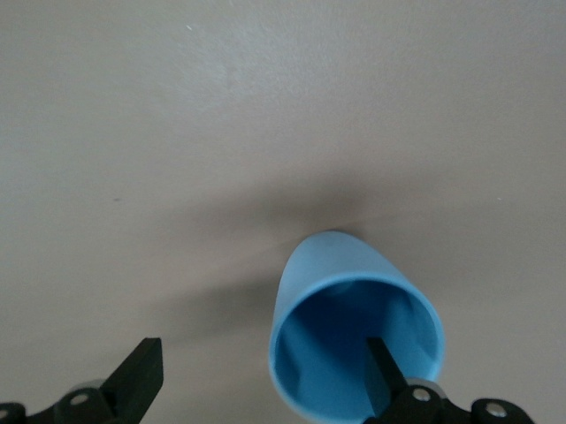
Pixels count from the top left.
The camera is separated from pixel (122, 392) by 0.11 metres.
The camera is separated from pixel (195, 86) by 0.21 metres.
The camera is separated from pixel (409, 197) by 0.24 metres.
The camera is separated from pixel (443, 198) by 0.24 metres.
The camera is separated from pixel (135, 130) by 0.22 metres.
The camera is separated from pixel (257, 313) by 0.26 metres.
